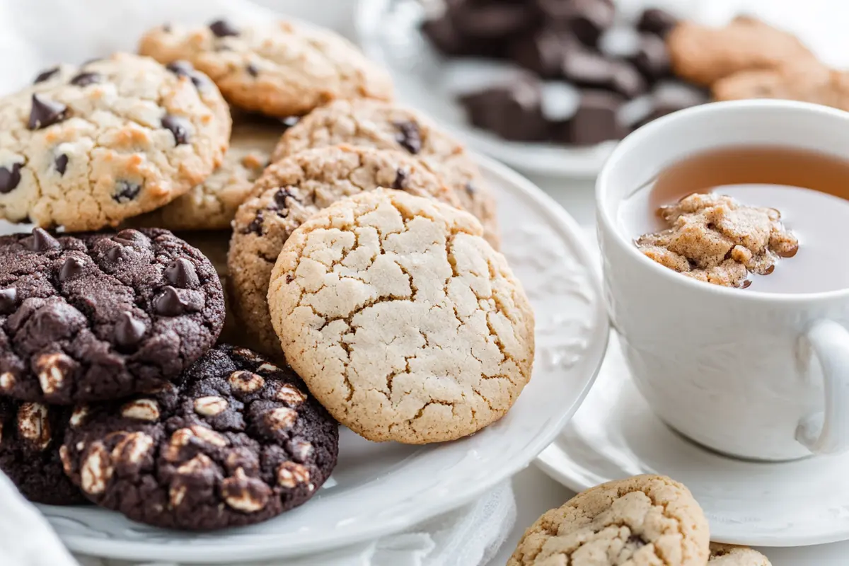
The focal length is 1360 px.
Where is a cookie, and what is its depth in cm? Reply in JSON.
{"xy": [206, 447], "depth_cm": 34.5}
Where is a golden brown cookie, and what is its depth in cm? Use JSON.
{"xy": [403, 319], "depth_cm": 37.7}
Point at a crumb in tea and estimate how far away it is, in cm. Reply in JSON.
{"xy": [719, 239], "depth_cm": 38.3}
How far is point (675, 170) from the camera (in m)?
0.420
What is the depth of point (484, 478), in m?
0.363
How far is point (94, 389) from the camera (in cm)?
34.1
